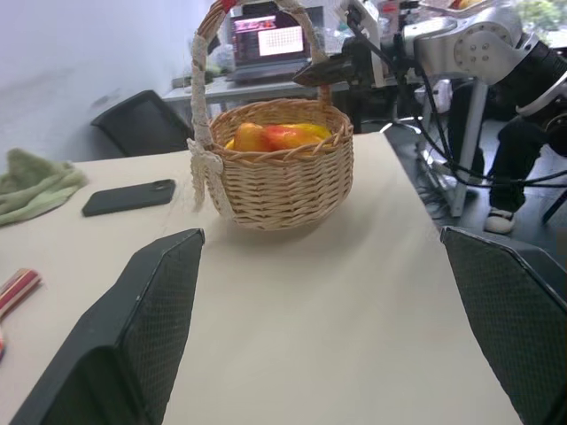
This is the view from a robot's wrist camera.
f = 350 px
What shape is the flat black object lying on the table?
A rounded rectangle.

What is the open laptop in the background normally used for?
It is normally used for computing tasks such as writing, browsing and running programs.

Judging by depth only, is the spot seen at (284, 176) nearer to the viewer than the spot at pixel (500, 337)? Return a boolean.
false

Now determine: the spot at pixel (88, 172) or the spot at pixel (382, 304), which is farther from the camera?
the spot at pixel (88, 172)

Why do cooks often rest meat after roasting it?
Resting lets the juices settle so that less is lost when the meat is cut.

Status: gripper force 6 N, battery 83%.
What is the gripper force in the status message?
6 N

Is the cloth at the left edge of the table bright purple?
No, it is green.

